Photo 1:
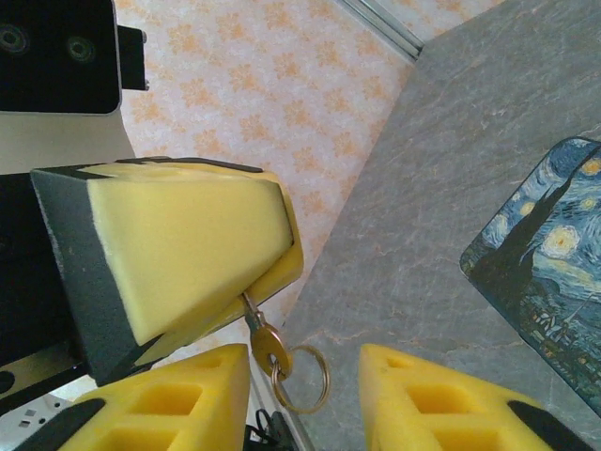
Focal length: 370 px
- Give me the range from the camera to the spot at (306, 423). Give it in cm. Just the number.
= 50.6
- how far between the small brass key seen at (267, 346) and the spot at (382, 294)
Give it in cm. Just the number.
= 42.5
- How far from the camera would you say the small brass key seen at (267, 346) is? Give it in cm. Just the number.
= 8.8
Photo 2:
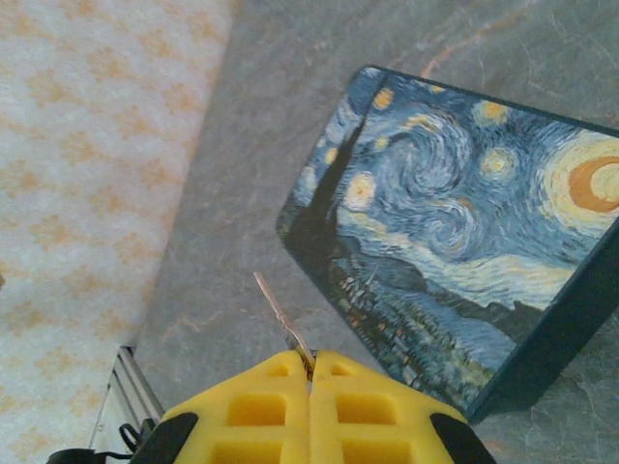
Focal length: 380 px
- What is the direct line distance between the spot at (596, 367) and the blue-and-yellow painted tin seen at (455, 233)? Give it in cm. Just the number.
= 9.6
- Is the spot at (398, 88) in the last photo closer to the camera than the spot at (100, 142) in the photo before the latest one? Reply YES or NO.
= NO
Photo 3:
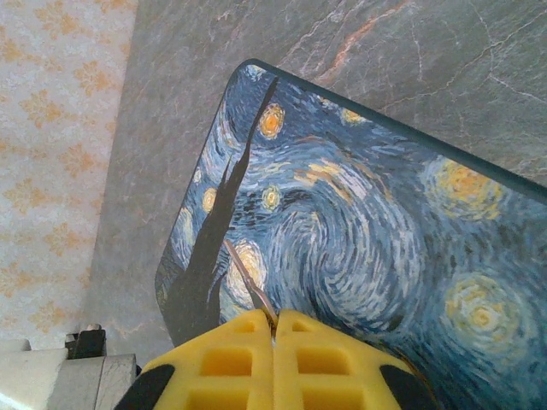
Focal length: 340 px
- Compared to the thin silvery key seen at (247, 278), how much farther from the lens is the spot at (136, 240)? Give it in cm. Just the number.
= 28.6
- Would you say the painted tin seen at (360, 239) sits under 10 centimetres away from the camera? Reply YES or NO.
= YES
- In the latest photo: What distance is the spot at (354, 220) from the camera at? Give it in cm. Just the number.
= 8.8
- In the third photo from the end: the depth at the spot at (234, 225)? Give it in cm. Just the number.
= 7.2
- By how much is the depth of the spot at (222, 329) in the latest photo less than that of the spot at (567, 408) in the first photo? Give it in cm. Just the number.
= 17.6
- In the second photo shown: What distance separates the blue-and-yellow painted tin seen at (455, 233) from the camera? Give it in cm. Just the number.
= 16.3
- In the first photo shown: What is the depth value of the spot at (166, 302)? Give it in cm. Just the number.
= 7.2
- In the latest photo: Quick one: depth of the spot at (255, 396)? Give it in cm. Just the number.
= 5.6
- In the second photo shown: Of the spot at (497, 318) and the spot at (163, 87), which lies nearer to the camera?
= spot at (497, 318)
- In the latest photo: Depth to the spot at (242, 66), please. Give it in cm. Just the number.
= 13.6
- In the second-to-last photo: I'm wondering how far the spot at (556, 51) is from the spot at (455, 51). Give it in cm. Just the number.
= 7.4
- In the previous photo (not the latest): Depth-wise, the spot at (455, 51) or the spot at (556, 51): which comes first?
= spot at (556, 51)
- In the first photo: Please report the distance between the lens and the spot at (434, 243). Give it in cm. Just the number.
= 45.1
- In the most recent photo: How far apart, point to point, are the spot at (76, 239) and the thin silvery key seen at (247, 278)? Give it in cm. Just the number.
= 59.1
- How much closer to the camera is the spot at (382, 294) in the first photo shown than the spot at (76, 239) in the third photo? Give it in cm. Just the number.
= 10.1
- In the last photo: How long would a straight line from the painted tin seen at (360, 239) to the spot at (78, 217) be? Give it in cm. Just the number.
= 62.9
